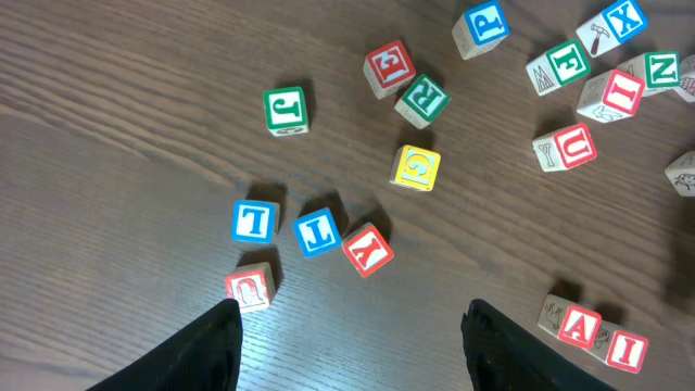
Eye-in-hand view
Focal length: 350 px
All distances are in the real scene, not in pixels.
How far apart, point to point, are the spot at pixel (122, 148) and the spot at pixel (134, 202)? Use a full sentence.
The Euclidean distance from the spot at pixel (122, 148) to the spot at pixel (134, 202) measures 4.6 centimeters.

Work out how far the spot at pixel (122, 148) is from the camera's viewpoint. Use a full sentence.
Measured from the camera, the spot at pixel (122, 148) is 29.0 centimeters away.

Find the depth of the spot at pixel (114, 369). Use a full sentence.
The distance between the lens and the spot at pixel (114, 369) is 29.2 centimeters.

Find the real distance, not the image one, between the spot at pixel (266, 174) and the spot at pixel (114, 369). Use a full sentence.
The Euclidean distance from the spot at pixel (266, 174) to the spot at pixel (114, 369) measures 20.7 centimeters.

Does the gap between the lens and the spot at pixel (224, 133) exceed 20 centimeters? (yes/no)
Yes.

